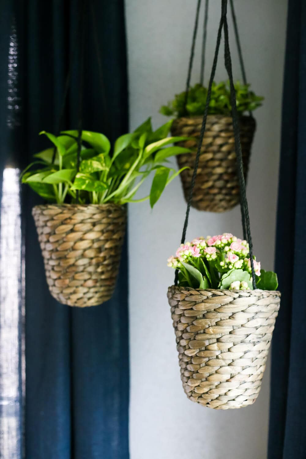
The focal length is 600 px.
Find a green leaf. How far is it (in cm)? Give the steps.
Location: (93, 140)
Edges: (63, 131), (110, 147)
Apparent size = √((110 - 63)² + (147 - 131)²) = 50 px
Actual size ≈ 8.0 cm
Depth = focal length · actual size / apparent size = 600 · 8.0 / 50 = 96.0 cm
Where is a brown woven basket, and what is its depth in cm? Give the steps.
Location: (222, 343)
Edges: (222, 290), (222, 409)
Apparent size = 409 - 290 = 119 px
Actual size ≈ 15.5 cm
Depth = focal length · actual size / apparent size = 600 · 15.5 / 119 = 78.2 cm
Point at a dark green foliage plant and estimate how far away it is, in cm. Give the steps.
Location: (103, 166)
Edges: (21, 177), (189, 151)
Apparent size = √((189 - 21)² + (177 - 151)²) = 170 px
Actual size ≈ 27.7 cm
Depth = focal length · actual size / apparent size = 600 · 27.7 / 170 = 97.8 cm
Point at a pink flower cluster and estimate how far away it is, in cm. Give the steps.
Location: (215, 253)
Edges: (176, 251), (259, 263)
Apparent size = √((259 - 176)² + (263 - 251)²) = 84 px
Actual size ≈ 11.6 cm
Depth = focal length · actual size / apparent size = 600 · 11.6 / 84 = 82.9 cm
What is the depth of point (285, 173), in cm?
103.1
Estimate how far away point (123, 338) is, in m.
1.186
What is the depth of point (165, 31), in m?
1.209
